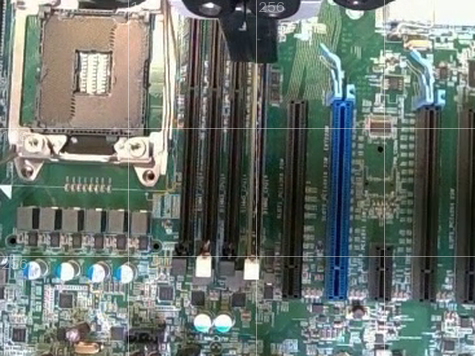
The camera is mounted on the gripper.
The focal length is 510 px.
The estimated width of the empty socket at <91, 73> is 4.8 cm.
